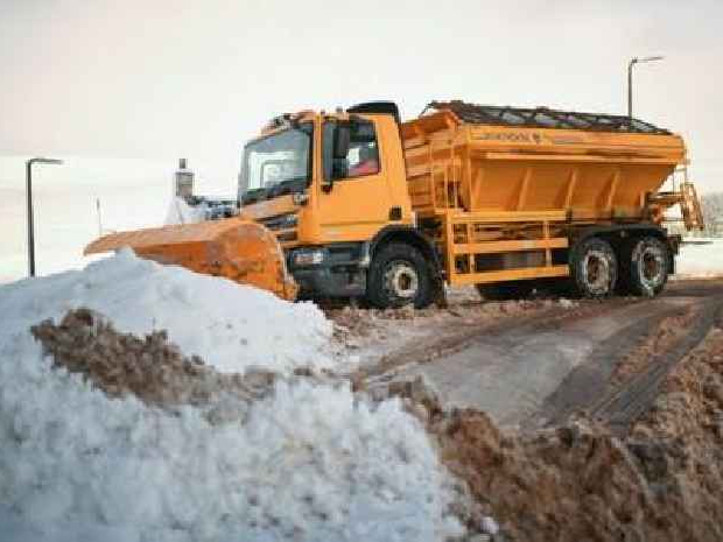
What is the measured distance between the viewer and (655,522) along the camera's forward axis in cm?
396

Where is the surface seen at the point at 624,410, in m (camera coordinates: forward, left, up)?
(5.80, -2.06, -1.10)

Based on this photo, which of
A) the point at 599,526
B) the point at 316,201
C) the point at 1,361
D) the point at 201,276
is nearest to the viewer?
the point at 599,526

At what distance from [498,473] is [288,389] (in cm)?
137

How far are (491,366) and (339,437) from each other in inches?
121

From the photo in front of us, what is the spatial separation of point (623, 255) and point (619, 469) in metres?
9.18

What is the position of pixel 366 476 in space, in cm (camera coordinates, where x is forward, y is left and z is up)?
(396, -3, -110)

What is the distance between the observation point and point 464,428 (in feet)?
14.7

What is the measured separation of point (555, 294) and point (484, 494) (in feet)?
30.3

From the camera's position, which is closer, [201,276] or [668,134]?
[201,276]

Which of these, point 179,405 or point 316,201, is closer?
point 179,405

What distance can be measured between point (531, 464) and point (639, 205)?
33.3 feet

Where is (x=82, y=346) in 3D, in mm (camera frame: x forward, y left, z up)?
(4883, 1836, -498)

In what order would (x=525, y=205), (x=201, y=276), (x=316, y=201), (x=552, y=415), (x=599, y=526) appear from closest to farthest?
1. (x=599, y=526)
2. (x=552, y=415)
3. (x=201, y=276)
4. (x=316, y=201)
5. (x=525, y=205)

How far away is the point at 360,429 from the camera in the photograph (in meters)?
4.27

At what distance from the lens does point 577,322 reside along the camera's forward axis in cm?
922

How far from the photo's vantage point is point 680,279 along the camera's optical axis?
1853 cm

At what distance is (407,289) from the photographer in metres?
10.00

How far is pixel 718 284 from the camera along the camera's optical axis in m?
15.0

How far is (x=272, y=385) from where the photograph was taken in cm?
480

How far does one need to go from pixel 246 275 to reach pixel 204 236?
0.64 metres

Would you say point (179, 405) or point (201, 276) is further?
point (201, 276)

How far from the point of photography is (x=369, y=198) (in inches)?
386
